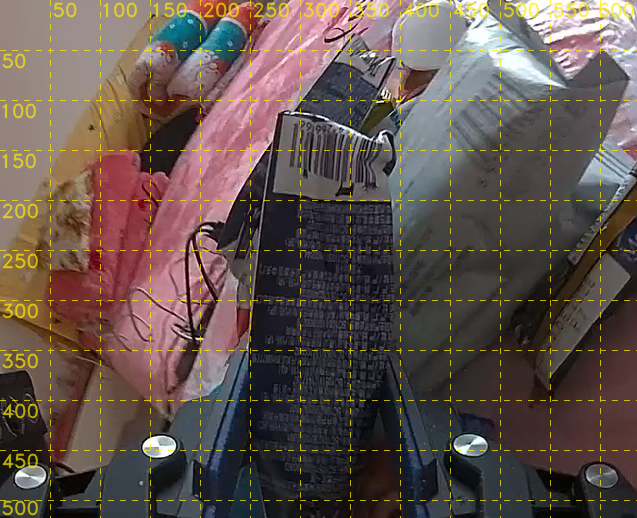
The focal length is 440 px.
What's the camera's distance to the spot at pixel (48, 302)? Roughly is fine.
Approximately 1.7 m
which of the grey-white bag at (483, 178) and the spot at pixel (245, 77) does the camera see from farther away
The spot at pixel (245, 77)
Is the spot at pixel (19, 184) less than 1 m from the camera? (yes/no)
No
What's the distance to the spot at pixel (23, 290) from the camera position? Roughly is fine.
Approximately 1.7 m
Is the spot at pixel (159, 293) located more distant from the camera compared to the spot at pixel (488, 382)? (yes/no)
Yes
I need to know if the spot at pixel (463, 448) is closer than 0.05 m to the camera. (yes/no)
No
